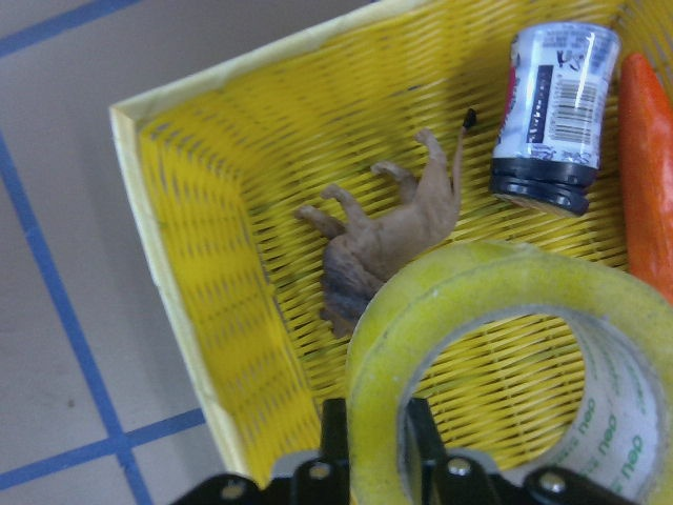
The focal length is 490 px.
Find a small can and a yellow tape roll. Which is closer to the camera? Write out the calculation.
Small can: pixel (552, 104), depth: about 22.2 cm
Yellow tape roll: pixel (494, 358), depth: about 27.6 cm
Compare the depths: 22.2 < 27.6
Closer: small can
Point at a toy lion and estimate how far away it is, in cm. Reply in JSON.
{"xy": [390, 233], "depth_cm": 24.2}
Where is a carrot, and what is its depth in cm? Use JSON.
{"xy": [650, 167], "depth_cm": 23.9}
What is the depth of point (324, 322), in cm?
28.0
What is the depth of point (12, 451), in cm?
29.6
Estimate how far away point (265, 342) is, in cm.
26.3
